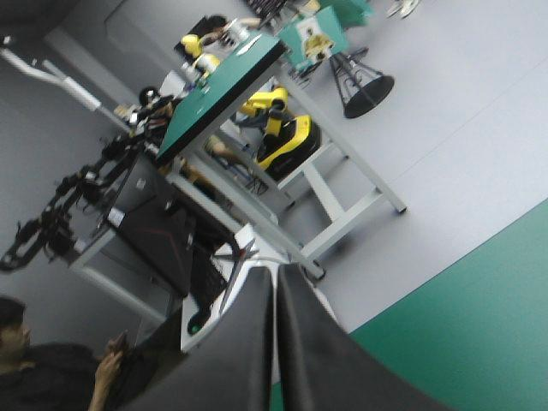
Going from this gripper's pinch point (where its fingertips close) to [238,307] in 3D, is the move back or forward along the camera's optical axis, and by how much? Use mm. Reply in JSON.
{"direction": "back", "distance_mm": 29}

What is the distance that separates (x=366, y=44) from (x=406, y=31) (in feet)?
2.238

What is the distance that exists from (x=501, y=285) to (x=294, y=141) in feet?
10.442

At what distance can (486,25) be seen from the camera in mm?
3271

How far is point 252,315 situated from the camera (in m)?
0.088

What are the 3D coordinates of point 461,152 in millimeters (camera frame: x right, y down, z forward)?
(1069, -177, 2396)

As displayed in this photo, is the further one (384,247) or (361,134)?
(361,134)

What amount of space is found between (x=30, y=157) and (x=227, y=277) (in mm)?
3015

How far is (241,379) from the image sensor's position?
2.59 inches

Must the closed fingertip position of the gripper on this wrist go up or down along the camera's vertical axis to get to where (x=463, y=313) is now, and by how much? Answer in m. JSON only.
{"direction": "down", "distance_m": 0.158}

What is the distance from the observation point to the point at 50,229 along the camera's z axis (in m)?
2.087

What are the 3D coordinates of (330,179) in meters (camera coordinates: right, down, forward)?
(0.453, -0.038, 3.232)

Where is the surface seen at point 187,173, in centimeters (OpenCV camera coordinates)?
(-45.9, -6.0, 232.2)

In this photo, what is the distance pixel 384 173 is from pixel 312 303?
2.831 meters

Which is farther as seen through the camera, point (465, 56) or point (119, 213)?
point (465, 56)

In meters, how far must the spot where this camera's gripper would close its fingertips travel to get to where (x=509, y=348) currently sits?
0.546

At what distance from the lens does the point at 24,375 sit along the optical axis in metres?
1.605

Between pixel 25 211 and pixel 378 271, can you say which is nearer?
pixel 378 271

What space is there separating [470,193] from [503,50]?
134.3 cm

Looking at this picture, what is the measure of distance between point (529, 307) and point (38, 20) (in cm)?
645.7

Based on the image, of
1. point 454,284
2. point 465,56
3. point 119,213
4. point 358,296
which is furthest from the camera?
point 465,56

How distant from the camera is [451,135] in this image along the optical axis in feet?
8.484

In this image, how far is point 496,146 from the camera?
2224 millimetres

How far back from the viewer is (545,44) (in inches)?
101.19

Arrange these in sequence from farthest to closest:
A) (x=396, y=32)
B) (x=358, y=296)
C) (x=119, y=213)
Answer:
(x=396, y=32) → (x=358, y=296) → (x=119, y=213)

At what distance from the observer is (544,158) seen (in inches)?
76.05

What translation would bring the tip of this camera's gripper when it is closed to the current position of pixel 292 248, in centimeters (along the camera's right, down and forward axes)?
(11.5, 31.6, 215.5)
